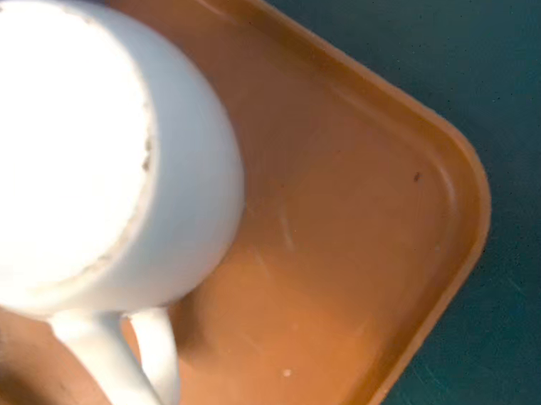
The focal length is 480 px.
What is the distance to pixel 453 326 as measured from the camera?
0.628 feet

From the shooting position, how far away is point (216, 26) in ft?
0.629

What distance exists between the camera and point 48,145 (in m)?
0.081

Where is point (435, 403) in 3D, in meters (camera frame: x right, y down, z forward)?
(0.060, 0.071, 0.189)

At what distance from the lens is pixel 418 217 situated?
19.1cm

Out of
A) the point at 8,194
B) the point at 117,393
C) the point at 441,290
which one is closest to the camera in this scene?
the point at 8,194

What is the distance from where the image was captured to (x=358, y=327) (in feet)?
0.613

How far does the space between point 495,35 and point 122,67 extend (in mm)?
160

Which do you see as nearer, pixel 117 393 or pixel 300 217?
pixel 117 393

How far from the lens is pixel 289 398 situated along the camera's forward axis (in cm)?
18.4

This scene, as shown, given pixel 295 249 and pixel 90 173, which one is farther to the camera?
pixel 295 249

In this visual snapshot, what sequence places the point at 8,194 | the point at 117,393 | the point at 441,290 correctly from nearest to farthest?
the point at 8,194
the point at 117,393
the point at 441,290

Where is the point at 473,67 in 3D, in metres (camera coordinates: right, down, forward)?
(0.070, -0.044, 0.198)

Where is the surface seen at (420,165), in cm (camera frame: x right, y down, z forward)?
(5.2, -1.1, 19.2)

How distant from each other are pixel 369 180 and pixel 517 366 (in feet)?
0.273

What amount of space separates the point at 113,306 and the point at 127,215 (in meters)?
0.026

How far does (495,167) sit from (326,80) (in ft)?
0.221

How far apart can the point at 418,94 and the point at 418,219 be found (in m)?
0.043

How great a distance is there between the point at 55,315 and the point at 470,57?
0.171 meters

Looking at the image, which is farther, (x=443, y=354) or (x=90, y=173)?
(x=443, y=354)

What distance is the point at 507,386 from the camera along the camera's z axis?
0.191m

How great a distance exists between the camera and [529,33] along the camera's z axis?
0.200m

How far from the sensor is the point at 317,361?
185 millimetres
